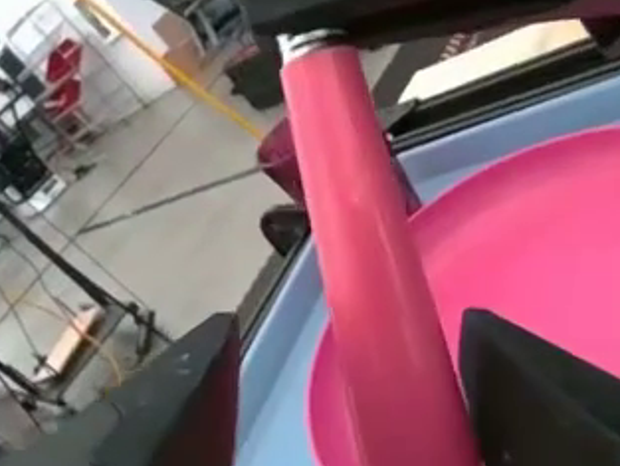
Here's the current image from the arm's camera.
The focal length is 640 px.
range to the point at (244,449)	418 millimetres
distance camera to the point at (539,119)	453 millimetres
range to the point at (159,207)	4273 millimetres
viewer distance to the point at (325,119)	99 millimetres
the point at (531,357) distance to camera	84 millimetres
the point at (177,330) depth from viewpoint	2744 millimetres
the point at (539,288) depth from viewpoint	348 millimetres
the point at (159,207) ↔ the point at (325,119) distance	4297 millimetres
